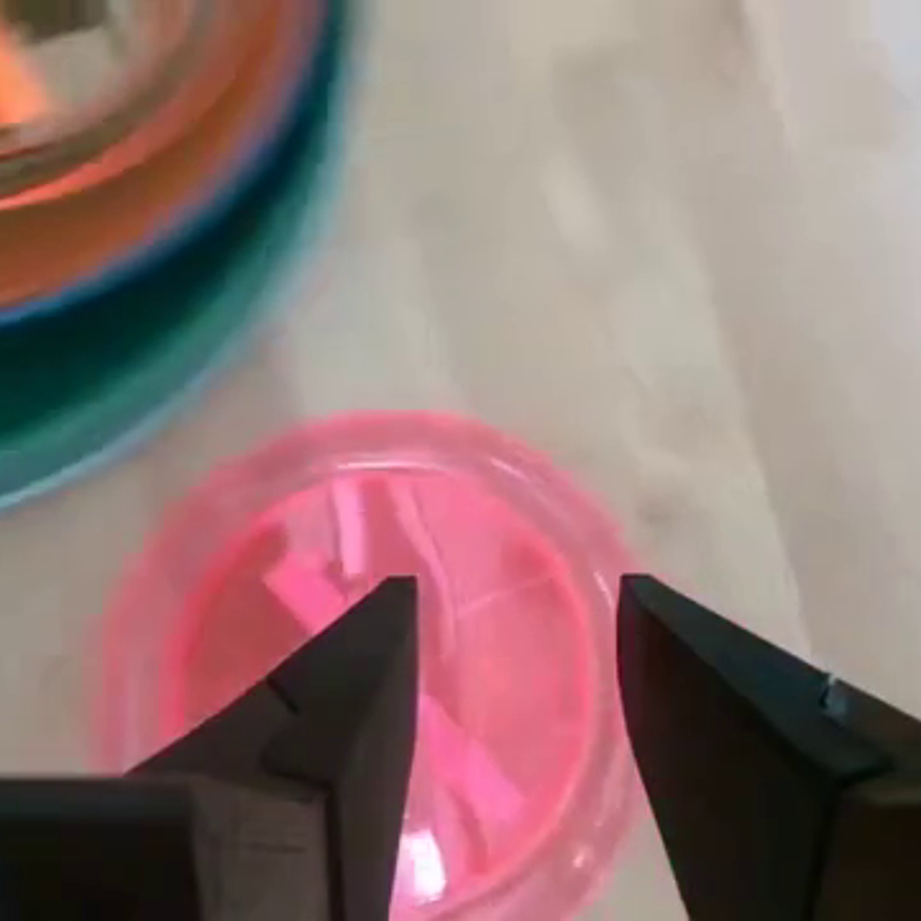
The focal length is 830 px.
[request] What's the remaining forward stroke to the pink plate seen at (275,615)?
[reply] 0.106 metres forward.
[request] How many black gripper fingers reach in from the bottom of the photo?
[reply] Two fingers
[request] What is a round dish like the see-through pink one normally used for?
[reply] It is normally used for holding or serving food.
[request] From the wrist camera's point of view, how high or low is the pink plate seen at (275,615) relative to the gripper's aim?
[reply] That's 0.064 metres down, gripper frame.
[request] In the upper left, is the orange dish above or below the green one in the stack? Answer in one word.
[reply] Above
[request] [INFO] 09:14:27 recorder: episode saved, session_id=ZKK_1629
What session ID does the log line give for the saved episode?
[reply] The session ID is ZKK_1629.
